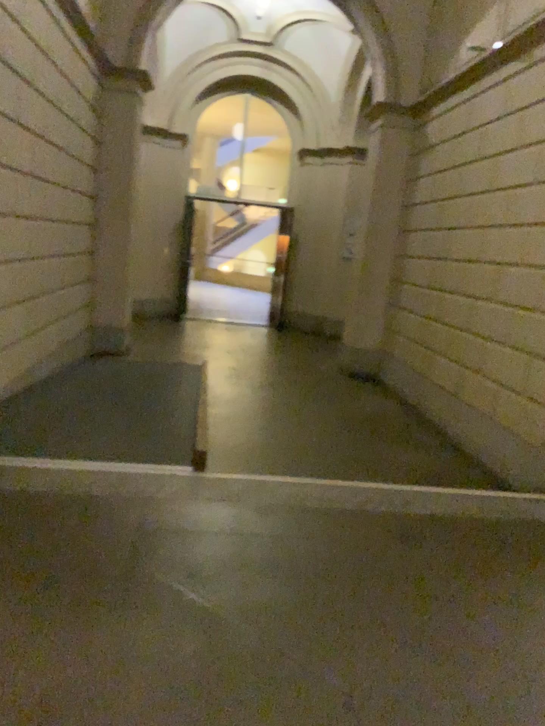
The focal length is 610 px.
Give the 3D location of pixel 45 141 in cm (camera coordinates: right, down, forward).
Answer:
(-160, -151, 432)

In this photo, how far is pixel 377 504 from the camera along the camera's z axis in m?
2.62

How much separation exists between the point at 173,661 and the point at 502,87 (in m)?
4.60

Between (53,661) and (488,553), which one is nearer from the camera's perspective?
(53,661)

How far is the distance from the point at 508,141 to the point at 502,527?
309 cm

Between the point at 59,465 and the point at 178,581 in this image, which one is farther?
the point at 59,465

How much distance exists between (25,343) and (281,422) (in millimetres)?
2039

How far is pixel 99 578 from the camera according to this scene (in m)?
1.85

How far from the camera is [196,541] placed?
213 cm

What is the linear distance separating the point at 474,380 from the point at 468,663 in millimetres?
3320

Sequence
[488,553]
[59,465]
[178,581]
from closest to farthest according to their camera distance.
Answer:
[178,581] < [488,553] < [59,465]

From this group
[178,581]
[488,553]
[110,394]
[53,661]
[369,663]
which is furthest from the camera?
[110,394]

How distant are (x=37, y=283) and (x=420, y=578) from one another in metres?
3.45

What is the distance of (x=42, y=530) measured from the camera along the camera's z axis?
210cm

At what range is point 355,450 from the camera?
4.56 metres

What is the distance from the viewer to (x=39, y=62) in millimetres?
4105

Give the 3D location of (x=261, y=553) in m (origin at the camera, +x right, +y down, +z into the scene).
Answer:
(-0.04, 0.68, 2.10)

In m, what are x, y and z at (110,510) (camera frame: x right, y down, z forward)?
(-0.61, 0.59, 2.30)

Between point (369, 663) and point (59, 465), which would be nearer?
point (369, 663)

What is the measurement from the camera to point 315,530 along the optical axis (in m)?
2.31

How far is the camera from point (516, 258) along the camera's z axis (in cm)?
421

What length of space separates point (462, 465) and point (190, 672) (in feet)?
11.0

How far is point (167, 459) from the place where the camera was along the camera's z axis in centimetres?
306
